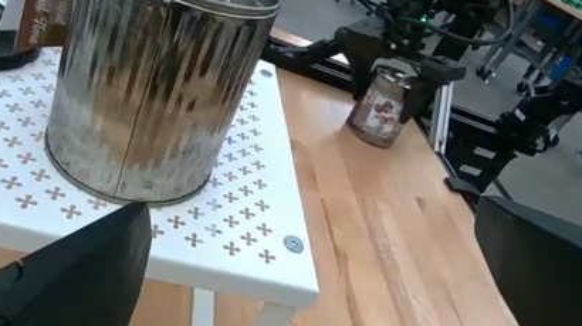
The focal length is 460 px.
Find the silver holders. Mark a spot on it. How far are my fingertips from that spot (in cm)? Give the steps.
Where the fingertips would meet: at (310, 216), depth ≈ 11.0 cm
Silver holders: at (151, 74), depth ≈ 15.6 cm
Forward = object depth - fingertip depth = 15.6 - 11.0 = 4.6 cm
Right of the fingertips ≈ -5.0 cm
Down from the fingertips ≈ -4.0 cm
Total distance = √(forward² + right² + down²) = √(4.6² + (-5.0)² + (-4.0)²) = 7.9 cm
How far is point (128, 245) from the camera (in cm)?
9.3
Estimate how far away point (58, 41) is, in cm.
19.0
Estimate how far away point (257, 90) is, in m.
0.323
